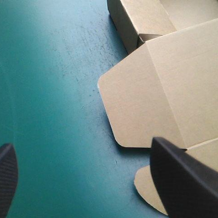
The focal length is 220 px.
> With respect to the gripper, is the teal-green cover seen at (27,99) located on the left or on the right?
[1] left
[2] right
1
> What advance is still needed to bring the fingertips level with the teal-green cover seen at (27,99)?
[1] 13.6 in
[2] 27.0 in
1
